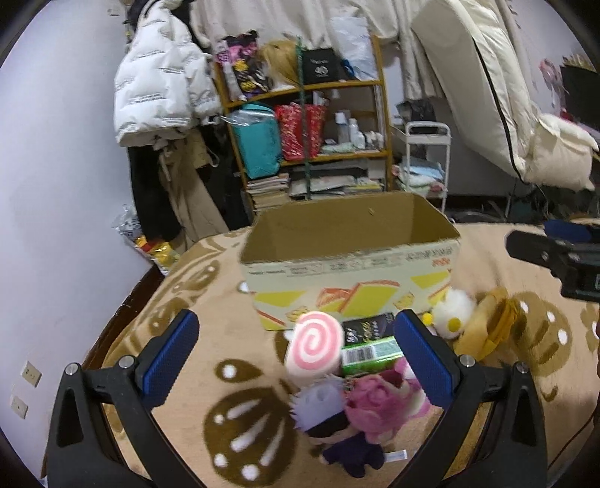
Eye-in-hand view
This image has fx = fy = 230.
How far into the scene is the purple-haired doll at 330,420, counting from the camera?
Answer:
16 cm
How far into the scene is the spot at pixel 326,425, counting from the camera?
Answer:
15 cm
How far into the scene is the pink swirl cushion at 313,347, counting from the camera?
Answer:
21 cm
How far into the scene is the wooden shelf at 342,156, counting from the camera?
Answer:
94 cm
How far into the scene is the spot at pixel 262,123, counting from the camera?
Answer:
84 cm
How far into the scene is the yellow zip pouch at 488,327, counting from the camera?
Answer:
17 cm
